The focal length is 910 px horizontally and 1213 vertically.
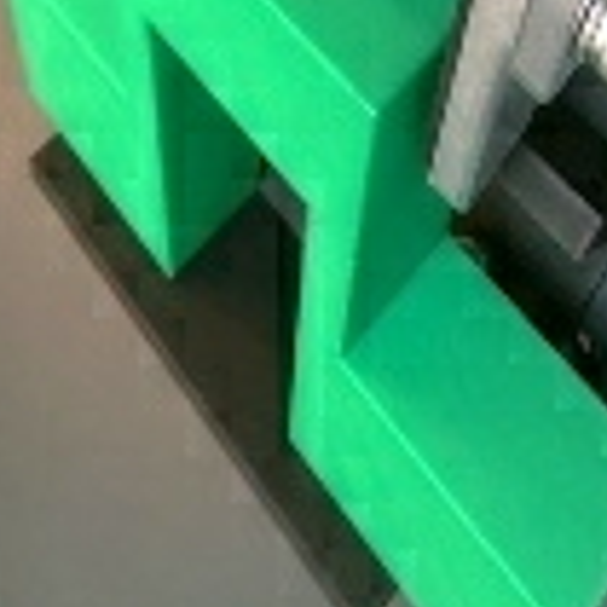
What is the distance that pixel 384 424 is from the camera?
0.164 meters

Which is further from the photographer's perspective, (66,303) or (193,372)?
(66,303)

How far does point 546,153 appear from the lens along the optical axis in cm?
15.9

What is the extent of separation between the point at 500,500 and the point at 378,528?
0.038m

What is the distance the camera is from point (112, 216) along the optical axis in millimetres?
227

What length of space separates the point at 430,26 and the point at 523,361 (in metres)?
0.062

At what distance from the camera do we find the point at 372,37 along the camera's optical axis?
0.404 ft

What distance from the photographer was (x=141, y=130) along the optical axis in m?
0.189

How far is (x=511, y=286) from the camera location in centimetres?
20.3

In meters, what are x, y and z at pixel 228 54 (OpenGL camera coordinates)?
(-0.012, 0.030, -0.141)

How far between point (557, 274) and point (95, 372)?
14.5 centimetres

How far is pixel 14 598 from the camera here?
310mm

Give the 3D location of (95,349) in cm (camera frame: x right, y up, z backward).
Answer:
(-6.4, -1.1, -27.8)

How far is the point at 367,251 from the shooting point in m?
0.146

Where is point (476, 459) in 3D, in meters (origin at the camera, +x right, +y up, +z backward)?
(0.029, -0.019, -0.162)

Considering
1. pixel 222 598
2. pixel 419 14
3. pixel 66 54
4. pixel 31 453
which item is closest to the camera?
pixel 419 14

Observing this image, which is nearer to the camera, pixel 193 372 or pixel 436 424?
pixel 436 424

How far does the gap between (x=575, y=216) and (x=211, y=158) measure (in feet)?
0.291

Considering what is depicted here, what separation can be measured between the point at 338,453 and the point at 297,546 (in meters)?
0.024

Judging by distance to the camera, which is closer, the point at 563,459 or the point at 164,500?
the point at 563,459

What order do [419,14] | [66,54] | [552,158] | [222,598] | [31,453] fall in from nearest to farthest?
[419,14] < [552,158] < [66,54] < [222,598] < [31,453]

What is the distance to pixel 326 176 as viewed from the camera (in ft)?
0.449

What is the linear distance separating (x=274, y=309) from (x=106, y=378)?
0.079 metres
